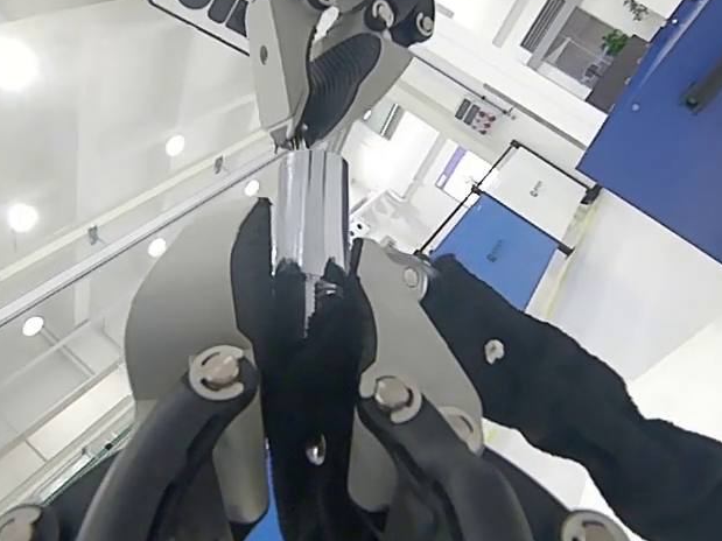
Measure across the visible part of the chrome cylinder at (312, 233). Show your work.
Actual span ~ 1.7 cm
Endpoints: (272, 233), (348, 233)
Apparent span = 348 - 272 = 76 px
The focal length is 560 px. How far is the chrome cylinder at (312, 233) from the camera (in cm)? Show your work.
Distance = focal length * actual span / apparent span = 560 * 1.7 / 76 = 12.5 cm
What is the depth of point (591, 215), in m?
5.74
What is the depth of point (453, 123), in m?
6.06
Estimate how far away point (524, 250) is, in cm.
522.2
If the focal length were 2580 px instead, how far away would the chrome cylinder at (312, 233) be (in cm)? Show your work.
Distance = focal length * actual span / apparent span = 2580 * 1.7 / 76 = 57.7 cm
